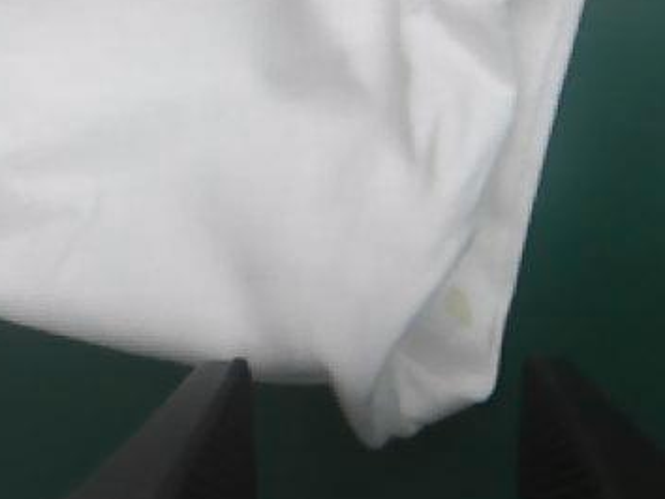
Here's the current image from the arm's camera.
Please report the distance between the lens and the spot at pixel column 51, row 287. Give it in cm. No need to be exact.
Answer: Around 16 cm
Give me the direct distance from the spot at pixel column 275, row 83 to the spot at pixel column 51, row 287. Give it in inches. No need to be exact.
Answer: Around 2 in
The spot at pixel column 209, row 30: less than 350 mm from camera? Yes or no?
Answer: Yes
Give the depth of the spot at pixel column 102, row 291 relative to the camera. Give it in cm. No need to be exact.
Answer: Around 16 cm
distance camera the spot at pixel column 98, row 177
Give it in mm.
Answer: Around 157 mm
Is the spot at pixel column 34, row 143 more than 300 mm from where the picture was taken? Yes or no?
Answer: No
